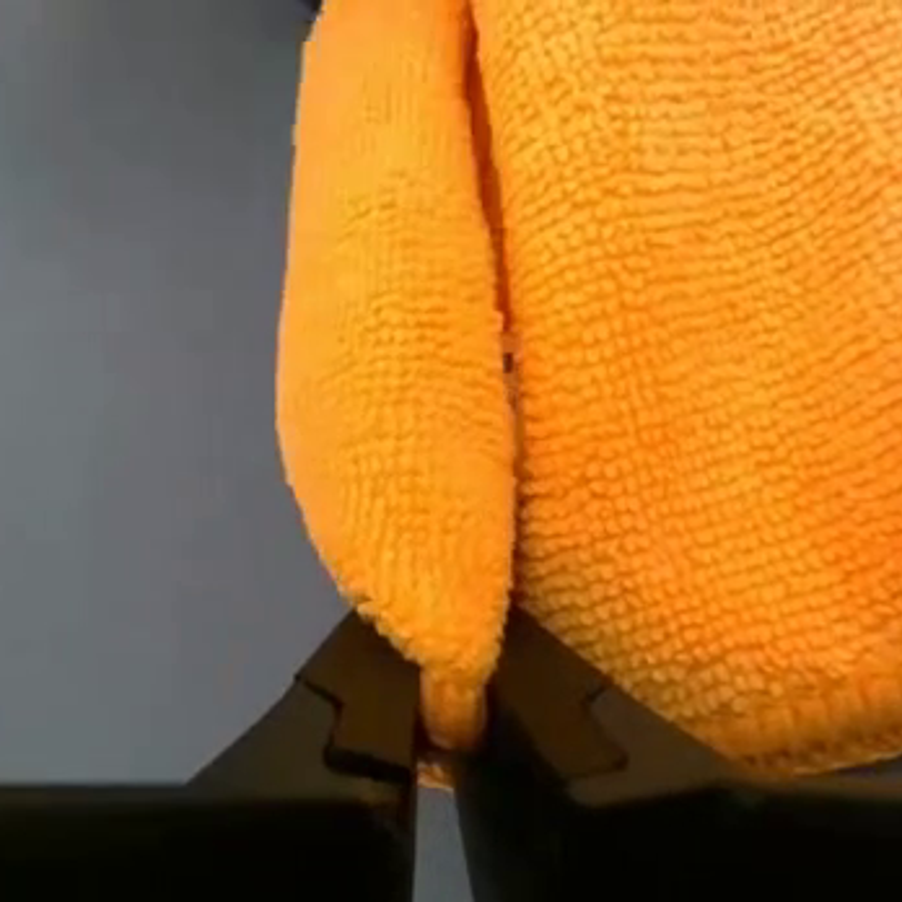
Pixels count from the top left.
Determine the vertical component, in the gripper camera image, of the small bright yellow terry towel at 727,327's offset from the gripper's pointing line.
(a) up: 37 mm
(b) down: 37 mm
(a) up: 37 mm
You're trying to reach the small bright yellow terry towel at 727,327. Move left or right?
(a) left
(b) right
(b) right
